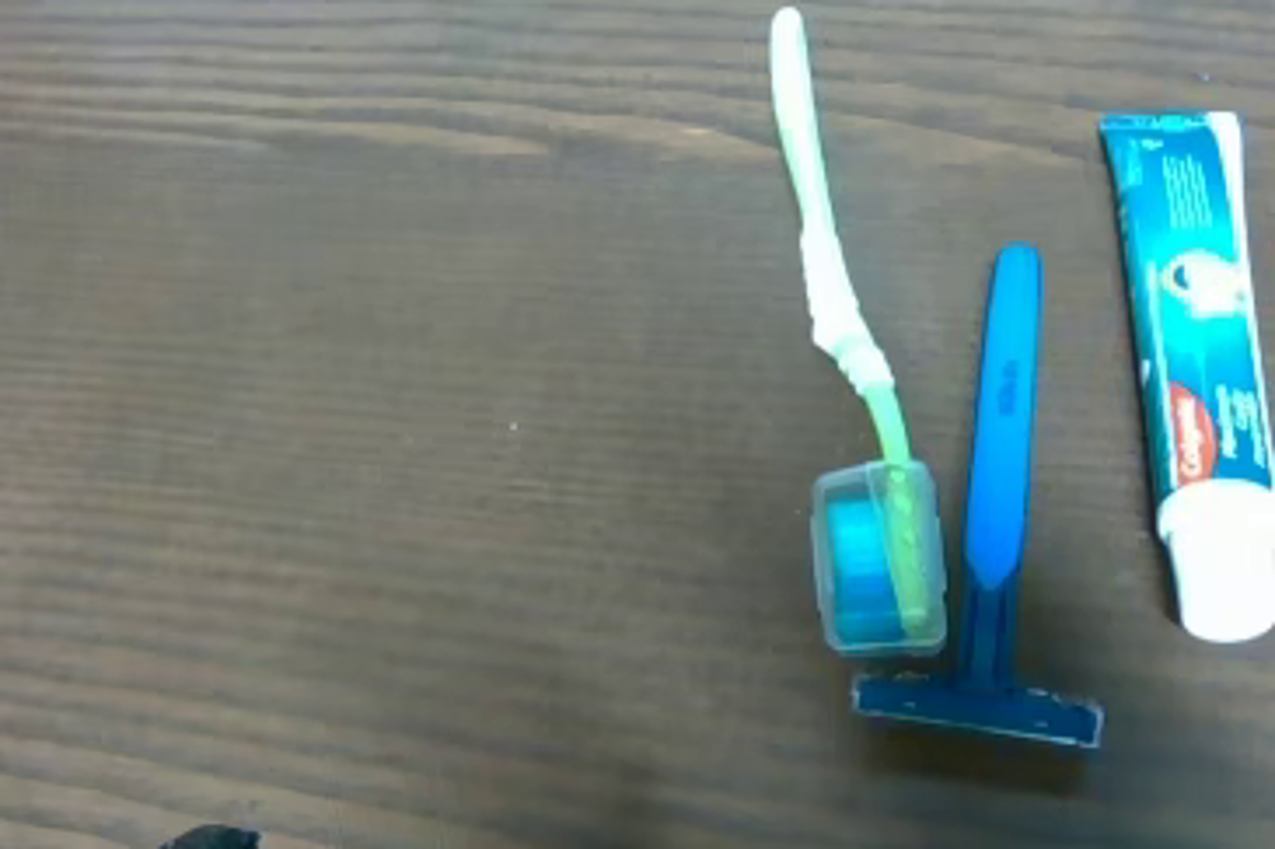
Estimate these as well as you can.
If the robot shifts sideways to the camera's right, does it go away from or toward the toothpaste tube? Format: JSON Answer: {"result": "toward"}
Does the toothpaste tube come before or after the image centre in a right-to-left scan? Format: JSON Answer: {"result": "before"}
